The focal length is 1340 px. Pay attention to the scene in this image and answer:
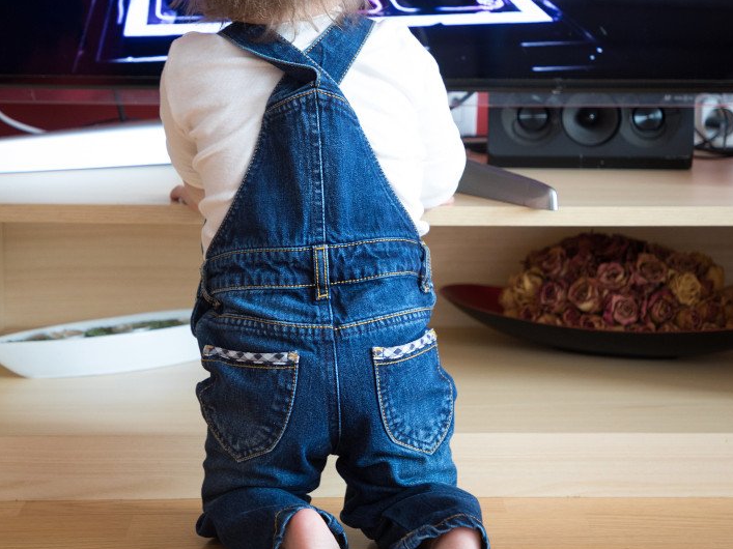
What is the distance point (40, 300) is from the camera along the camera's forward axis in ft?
6.91

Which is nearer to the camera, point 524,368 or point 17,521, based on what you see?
point 17,521

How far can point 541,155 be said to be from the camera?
6.25 feet

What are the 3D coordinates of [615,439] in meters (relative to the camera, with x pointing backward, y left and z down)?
(-1.66, -0.30, 0.20)

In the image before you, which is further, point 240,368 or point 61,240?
point 61,240

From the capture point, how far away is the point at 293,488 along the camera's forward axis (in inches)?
56.8

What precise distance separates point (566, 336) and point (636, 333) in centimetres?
10

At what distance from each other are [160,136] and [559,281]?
0.60 m

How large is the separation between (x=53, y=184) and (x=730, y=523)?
94 centimetres

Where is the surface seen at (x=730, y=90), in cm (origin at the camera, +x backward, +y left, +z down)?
(-184, -49, -25)

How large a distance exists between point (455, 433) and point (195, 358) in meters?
0.48

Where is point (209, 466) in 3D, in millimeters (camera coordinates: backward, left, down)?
(-1464, 170, 209)

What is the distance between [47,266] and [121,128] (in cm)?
34

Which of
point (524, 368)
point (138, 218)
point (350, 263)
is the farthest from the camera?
point (524, 368)

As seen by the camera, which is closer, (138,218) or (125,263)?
(138,218)

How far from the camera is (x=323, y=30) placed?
135 cm

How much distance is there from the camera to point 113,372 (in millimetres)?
1905

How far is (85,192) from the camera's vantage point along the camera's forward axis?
1.69 m

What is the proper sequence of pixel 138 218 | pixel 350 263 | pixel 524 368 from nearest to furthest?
pixel 350 263 → pixel 138 218 → pixel 524 368

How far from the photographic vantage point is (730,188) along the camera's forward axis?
176 cm

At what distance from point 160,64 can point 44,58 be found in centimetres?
16

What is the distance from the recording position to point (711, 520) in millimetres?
1610

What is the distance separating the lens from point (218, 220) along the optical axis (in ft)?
4.58
